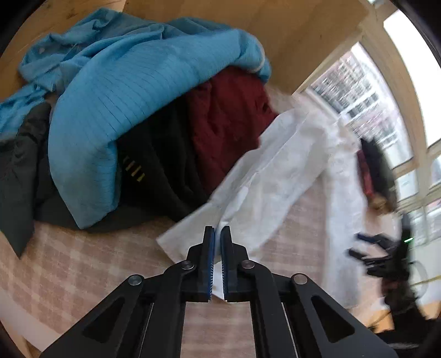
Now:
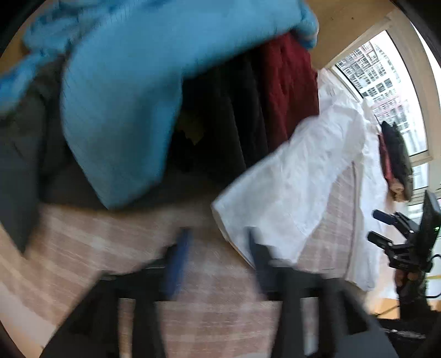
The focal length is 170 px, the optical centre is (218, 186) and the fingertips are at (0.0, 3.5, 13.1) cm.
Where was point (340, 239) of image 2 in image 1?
[305, 261]
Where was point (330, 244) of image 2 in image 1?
[292, 267]
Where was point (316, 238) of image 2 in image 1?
[272, 261]
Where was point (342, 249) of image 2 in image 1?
[309, 270]
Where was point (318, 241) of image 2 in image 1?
[275, 264]
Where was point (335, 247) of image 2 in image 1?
[298, 268]
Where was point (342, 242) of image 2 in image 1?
[308, 263]
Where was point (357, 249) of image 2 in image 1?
[329, 268]
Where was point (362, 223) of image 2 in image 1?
[333, 243]
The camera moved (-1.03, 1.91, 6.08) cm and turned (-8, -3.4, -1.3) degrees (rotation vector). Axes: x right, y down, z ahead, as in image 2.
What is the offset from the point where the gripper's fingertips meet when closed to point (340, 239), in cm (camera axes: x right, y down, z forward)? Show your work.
Match in image 1: (305, 261)
Lens distortion: too large to triangulate
Estimated depth ≈ 18.6 cm
Right of the camera ≈ 17.3 cm
Down from the camera ≈ 7.6 cm
From the fingertips = (right, down, depth) - fingertips = (17.3, 7.6, 18.6) - (0.0, 3.5, 13.1) = (17.3, 4.1, 5.5) cm
Is that point where the fingertips would close? no
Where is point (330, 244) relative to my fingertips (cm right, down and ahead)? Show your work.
Match in image 1: (292, 267)
Lens distortion: too large to triangulate
Estimated depth ≈ 17.7 cm
Right of the camera ≈ 14.7 cm
Down from the camera ≈ 7.7 cm
From the fingertips = (right, down, depth) - fingertips = (14.7, 7.7, 17.7) - (0.0, 3.5, 13.1) = (14.7, 4.2, 4.6) cm
Is that point where the fingertips would close? no
